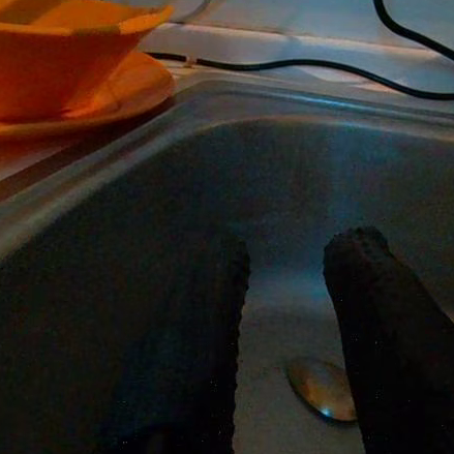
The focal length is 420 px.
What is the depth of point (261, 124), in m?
0.31
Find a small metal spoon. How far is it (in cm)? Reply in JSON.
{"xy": [323, 389], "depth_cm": 30.1}
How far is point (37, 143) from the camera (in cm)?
23.5
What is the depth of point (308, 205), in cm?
33.6
